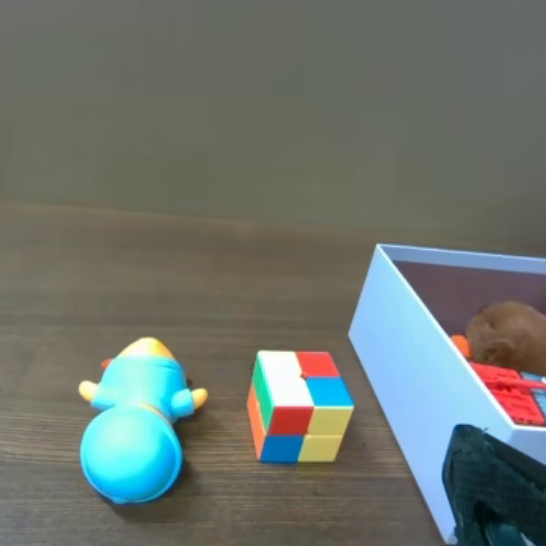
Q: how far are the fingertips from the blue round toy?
16.7 centimetres
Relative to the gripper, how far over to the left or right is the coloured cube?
right: 5.1 centimetres
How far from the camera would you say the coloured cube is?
28.0 centimetres
